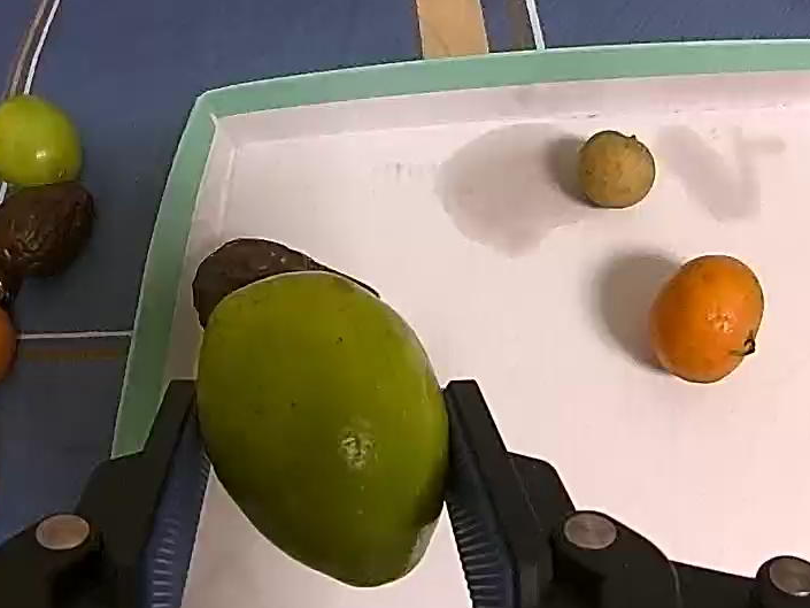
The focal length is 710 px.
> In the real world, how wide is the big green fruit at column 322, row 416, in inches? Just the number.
1.4
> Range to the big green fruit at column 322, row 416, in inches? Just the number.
3.7
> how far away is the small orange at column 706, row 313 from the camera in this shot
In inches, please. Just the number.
6.2
